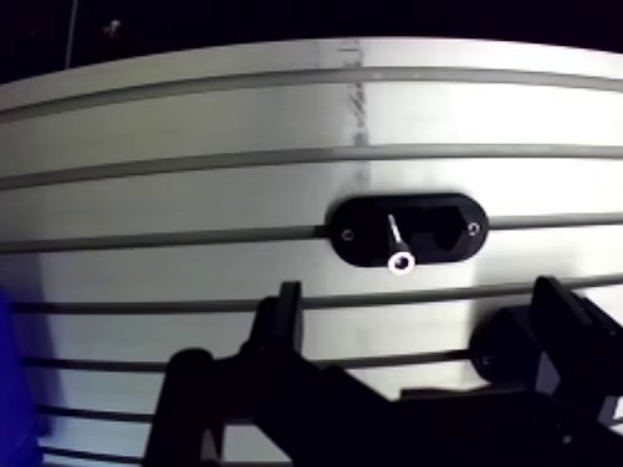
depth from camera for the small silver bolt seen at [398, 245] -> ~0.265 m
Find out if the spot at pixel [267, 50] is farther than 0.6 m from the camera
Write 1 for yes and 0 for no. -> 0
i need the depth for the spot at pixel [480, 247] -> ~0.304 m
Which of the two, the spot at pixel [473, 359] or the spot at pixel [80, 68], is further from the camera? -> the spot at pixel [473, 359]
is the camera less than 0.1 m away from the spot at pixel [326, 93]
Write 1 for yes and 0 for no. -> 0
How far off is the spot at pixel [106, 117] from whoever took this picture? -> ~0.293 m
